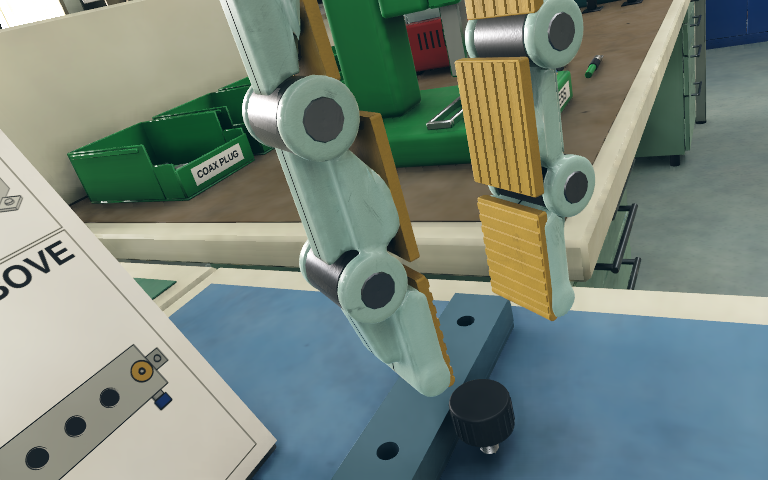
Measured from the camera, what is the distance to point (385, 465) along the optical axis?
22.7 centimetres

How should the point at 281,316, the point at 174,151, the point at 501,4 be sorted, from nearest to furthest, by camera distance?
the point at 501,4, the point at 281,316, the point at 174,151

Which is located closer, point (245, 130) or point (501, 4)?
point (501, 4)

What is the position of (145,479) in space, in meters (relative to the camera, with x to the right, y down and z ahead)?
(-0.097, 0.097, 0.234)

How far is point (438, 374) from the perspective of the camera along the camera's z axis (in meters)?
0.18

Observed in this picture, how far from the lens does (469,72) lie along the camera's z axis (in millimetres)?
188

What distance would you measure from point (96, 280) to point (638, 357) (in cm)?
25.3

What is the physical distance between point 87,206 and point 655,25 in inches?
36.26

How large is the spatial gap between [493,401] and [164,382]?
0.471ft

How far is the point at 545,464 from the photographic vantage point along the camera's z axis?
23.4 cm

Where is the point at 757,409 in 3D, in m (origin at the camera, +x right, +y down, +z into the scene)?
(0.151, 0.069, 0.232)

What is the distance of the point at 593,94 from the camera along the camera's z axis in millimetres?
681

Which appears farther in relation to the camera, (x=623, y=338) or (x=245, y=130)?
(x=245, y=130)

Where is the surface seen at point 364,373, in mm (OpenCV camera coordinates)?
(-11, 73, 315)

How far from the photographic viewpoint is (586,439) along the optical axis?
0.787 ft

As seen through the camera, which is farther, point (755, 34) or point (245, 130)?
point (755, 34)

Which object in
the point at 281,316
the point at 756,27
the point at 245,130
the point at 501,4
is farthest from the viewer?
the point at 756,27

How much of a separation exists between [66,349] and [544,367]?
0.709ft

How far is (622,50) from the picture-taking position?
2.769ft

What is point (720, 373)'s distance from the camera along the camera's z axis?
254mm

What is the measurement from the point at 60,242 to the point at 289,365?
14.2 centimetres

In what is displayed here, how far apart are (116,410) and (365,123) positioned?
0.17 meters

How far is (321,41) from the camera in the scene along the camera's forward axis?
0.14m
